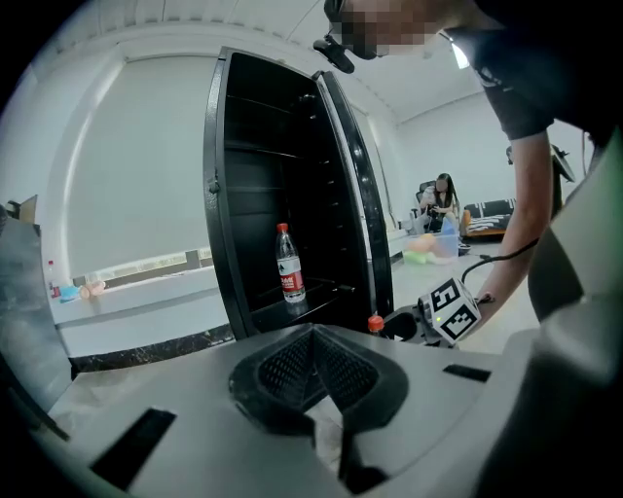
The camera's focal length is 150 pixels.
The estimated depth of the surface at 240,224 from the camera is 50.5 centimetres.
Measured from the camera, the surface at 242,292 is 20.9 centimetres away.
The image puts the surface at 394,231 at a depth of 167.7 centimetres.
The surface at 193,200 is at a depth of 74.1 centimetres.
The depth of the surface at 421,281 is 96.6 centimetres.
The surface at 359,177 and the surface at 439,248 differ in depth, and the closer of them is the surface at 359,177.
